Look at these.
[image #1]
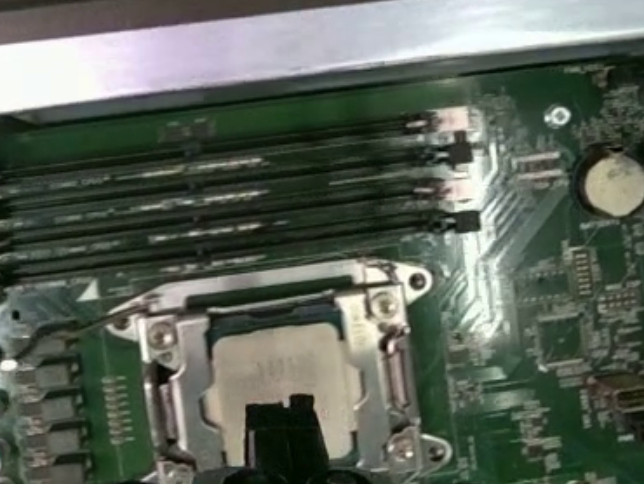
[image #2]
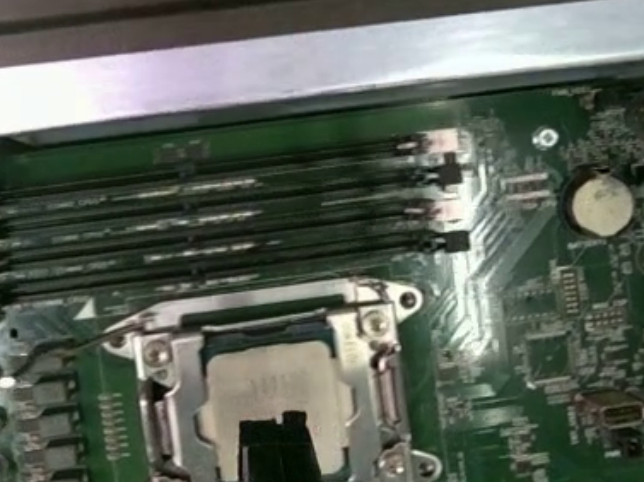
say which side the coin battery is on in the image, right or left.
Right
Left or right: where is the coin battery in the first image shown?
Right
